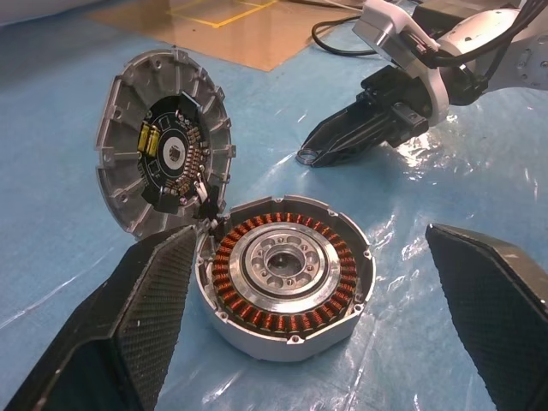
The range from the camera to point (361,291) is 6.7 inches.
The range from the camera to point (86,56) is 17.2 inches.
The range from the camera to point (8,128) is 12.2 inches.
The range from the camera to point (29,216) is 9.2 inches.
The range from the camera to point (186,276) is 3.7 inches.
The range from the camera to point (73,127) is 12.5 inches.
